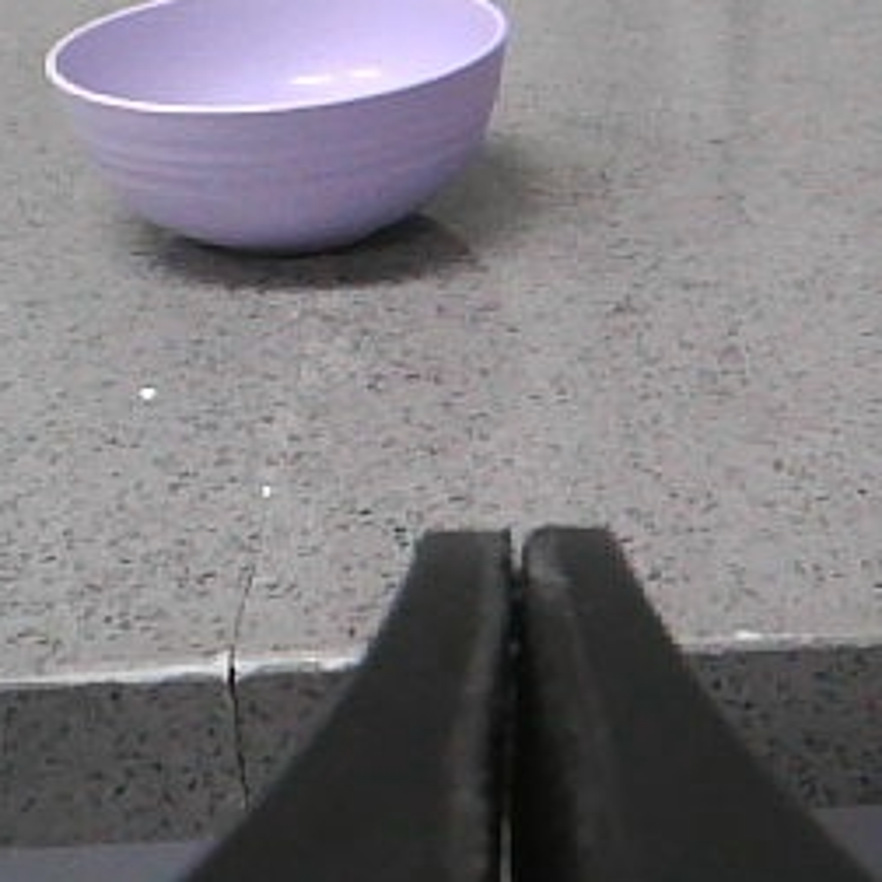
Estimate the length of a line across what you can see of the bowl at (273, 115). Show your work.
Actual size ≈ 11.3 cm
Endpoints: (68, 115), (488, 115)
Size in pixels = 488 - 68 = 420 px
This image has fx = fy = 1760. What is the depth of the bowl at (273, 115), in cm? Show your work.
Depth = focal length * actual size / size in pixels = 1760 * 11.3 / 420 = 47.4 cm
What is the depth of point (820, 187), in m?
0.544
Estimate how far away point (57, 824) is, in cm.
33.6
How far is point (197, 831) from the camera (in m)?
0.337
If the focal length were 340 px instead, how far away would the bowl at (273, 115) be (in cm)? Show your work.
Depth = focal length * actual size / size in pixels = 340 * 11.3 / 420 = 9.1 cm
